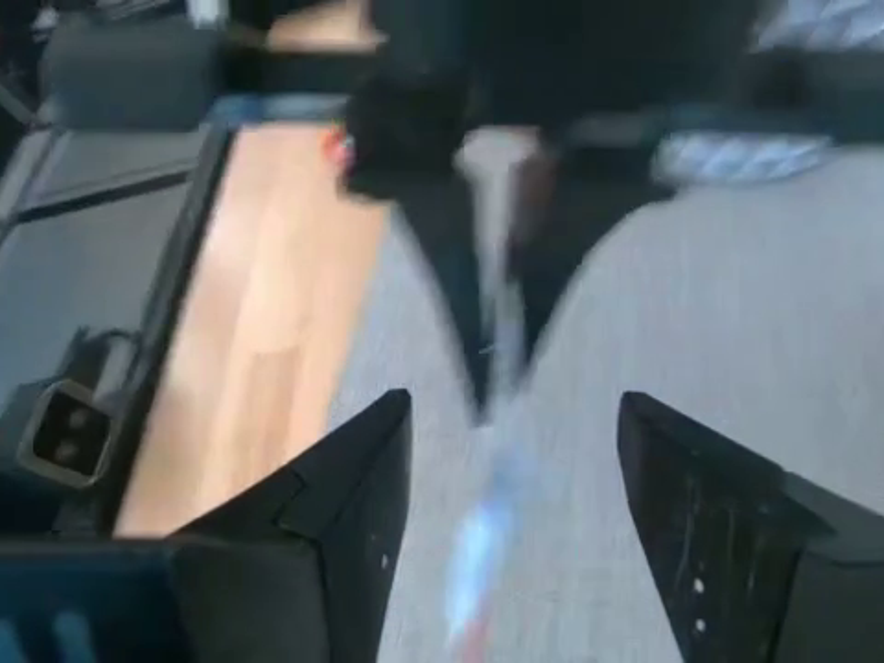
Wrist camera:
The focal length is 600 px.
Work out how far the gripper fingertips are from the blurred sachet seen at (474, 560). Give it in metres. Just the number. 0.154
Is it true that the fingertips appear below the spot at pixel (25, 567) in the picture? no
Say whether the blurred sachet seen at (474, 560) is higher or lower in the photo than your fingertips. lower
